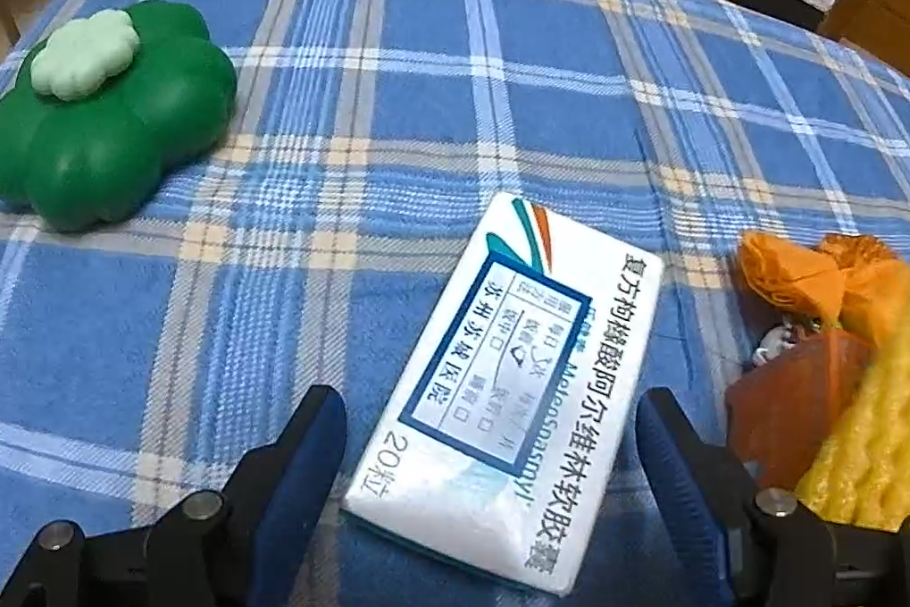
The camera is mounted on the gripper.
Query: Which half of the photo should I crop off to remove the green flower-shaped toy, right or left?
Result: Left
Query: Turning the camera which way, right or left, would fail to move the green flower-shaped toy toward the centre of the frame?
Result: Right
